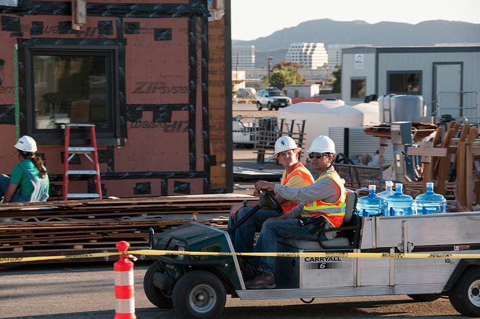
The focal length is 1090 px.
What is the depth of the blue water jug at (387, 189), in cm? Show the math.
Opposite edges: (391, 180), (380, 197)
Actual size ≈ 22.2 cm
Size in pixels = √((391 - 380)² + (197 - 180)²) = 20 px
Distance from the camera = focal length · actual size / size in pixels = 1090 · 22.2 / 20 = 1209.9 cm
